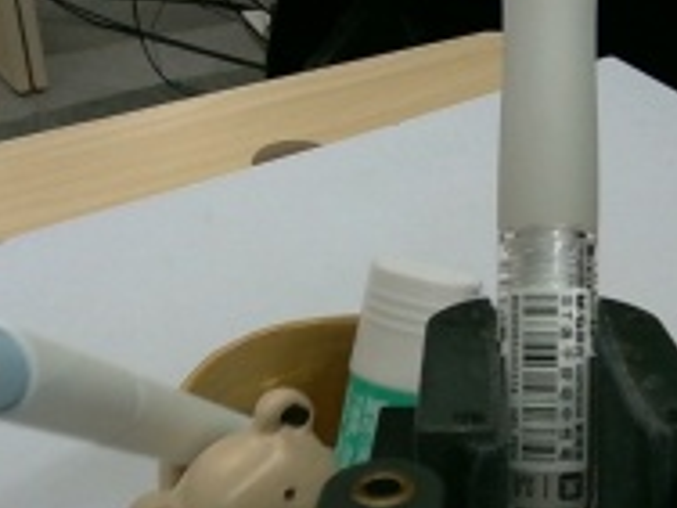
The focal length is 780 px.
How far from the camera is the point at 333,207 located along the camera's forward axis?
1.185 feet

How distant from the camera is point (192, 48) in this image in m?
1.907

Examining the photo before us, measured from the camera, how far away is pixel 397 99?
0.489 m

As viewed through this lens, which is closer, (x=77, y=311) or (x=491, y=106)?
(x=77, y=311)

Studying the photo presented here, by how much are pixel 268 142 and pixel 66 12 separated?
1.750 m

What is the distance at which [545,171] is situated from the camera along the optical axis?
77 mm

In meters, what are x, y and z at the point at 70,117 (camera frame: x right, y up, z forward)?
(-0.514, 0.265, 1.664)

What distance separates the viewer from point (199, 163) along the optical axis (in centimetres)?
41.4

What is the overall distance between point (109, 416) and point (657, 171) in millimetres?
362

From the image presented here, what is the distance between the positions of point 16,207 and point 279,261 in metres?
0.127

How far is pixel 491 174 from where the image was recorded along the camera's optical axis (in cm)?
39.5

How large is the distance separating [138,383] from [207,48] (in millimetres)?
1851

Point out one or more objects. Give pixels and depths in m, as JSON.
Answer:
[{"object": "white cap", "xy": [405, 347], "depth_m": 0.167}]

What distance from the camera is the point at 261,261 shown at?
0.329 meters

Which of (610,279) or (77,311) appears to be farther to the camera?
(610,279)

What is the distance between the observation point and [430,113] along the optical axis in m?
0.437

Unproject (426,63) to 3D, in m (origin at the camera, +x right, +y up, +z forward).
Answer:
(0.061, 0.128, 0.532)

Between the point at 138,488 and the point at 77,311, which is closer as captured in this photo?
the point at 138,488
